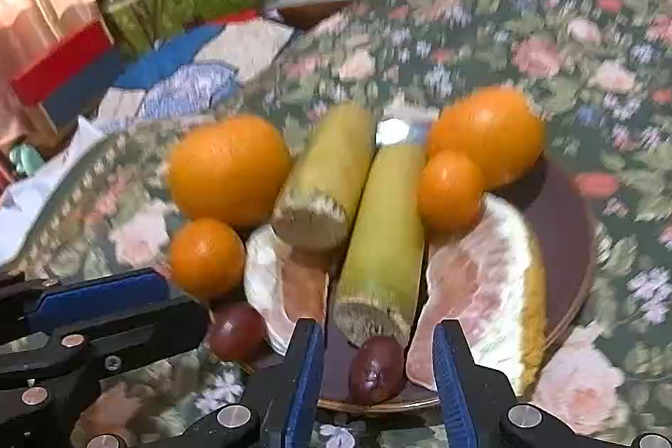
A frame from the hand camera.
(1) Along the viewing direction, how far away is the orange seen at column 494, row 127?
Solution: approx. 0.198 m
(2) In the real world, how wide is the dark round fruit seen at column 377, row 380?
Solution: approx. 0.019 m
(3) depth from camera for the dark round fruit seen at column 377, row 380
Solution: approx. 0.149 m
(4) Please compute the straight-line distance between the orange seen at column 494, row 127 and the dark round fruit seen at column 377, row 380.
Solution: approx. 0.125 m
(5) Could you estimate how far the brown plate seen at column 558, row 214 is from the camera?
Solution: approx. 0.199 m
